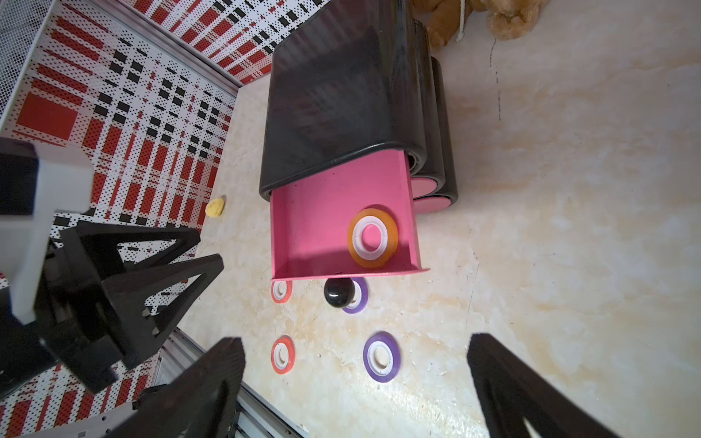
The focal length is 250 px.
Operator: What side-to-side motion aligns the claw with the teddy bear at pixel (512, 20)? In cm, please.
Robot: right: 21 centimeters
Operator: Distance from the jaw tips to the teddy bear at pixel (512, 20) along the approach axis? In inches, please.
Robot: about 13 inches
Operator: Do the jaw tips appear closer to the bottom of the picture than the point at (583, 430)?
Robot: no
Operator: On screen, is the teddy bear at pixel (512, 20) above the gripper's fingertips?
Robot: yes
